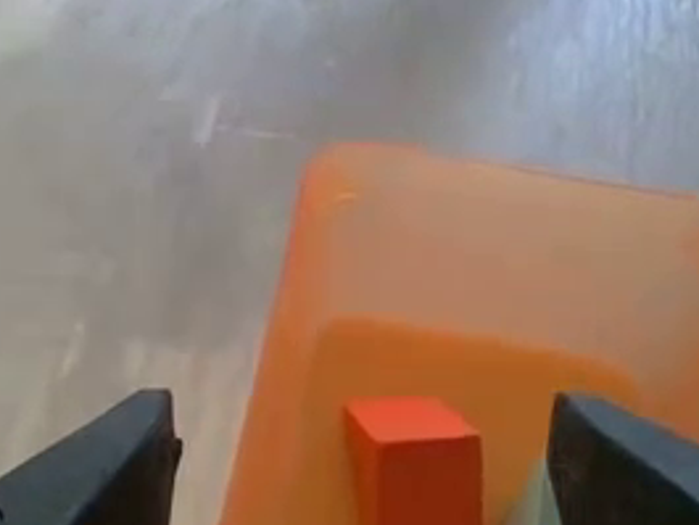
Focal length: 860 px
Input: Which one is more in the foreground, the spot at pixel (64, 170) or the spot at pixel (183, 510)? Tell me briefly.
Output: Looks like the spot at pixel (183, 510).
Input: I'm trying to figure out if the spot at pixel (605, 368) or the spot at pixel (433, 64) is closer to the camera. Which? Tell me briefly.
Output: Closer: the spot at pixel (605, 368)
Input: Compute the depth of the spot at pixel (660, 344) in camera coordinates. Answer in cm. Roughly is fine. Tell me briefly.
Output: About 30 cm.
Input: Work out how far the spot at pixel (1, 288) is from the camera's viewpoint. Answer in cm. Roughly is fine. Answer in a sentence.
Output: That's 28 cm.
Input: Quick check: how far is the spot at pixel (64, 170) from the spot at pixel (605, 368), in cm? Roughly is fine. Tell me briefly.
Output: 20 cm
Input: How far into the scene is the spot at pixel (1, 185), counting from the camera, in cm? Roughly is fine. Answer in a sentence.
Output: Its depth is about 31 cm.
